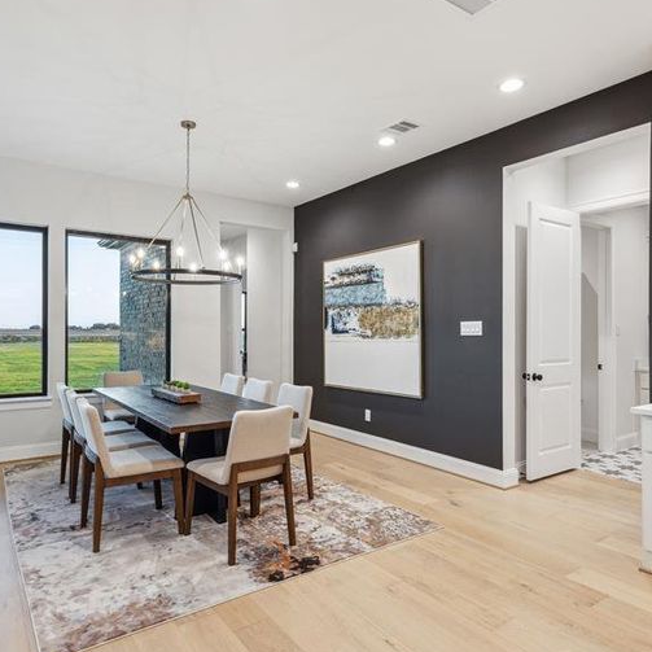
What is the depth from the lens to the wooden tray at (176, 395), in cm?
368.8
